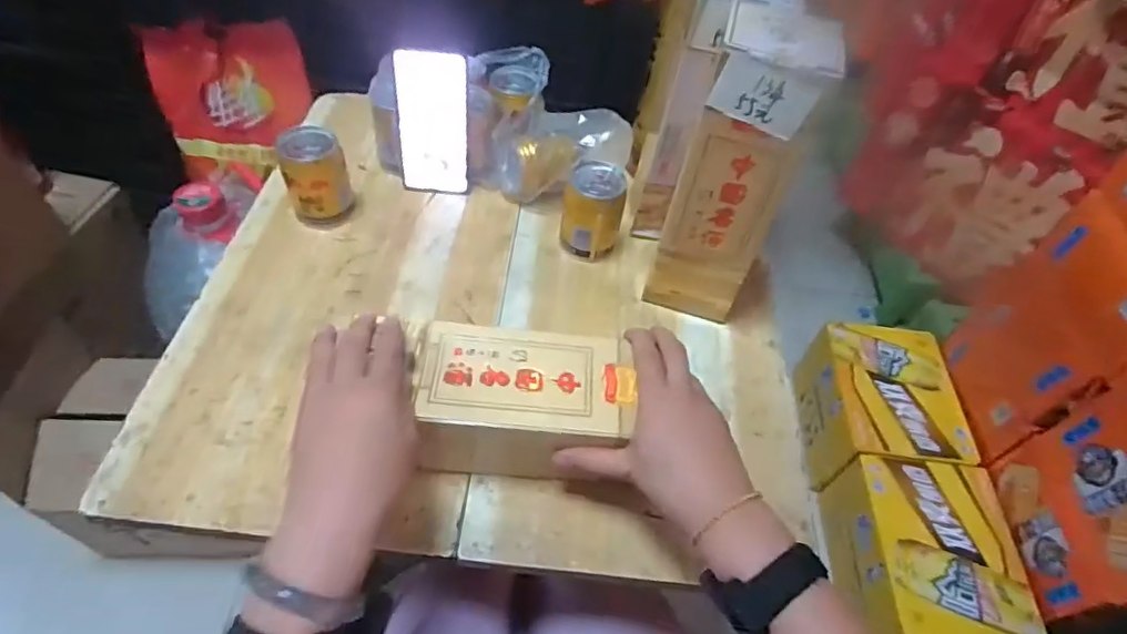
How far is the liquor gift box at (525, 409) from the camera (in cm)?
51.3
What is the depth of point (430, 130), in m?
0.678
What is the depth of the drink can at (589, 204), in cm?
66.3
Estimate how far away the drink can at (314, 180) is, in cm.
66.1
